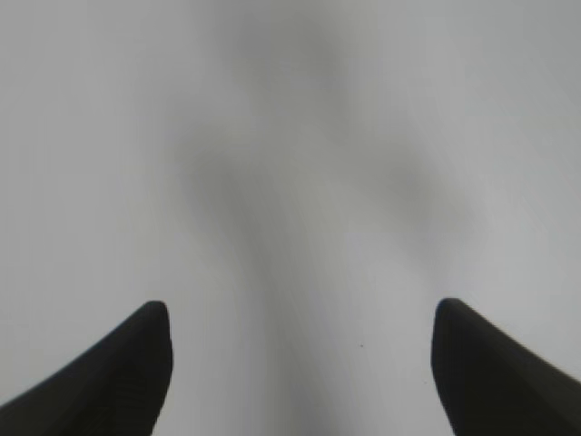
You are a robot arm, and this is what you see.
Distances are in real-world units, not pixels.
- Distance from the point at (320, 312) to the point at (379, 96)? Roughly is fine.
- roughly 12 cm
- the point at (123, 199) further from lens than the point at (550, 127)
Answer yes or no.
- yes
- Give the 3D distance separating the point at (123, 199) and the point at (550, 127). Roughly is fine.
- roughly 24 cm
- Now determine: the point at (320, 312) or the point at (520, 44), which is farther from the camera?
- the point at (320, 312)
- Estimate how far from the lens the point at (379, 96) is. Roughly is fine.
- roughly 23 cm
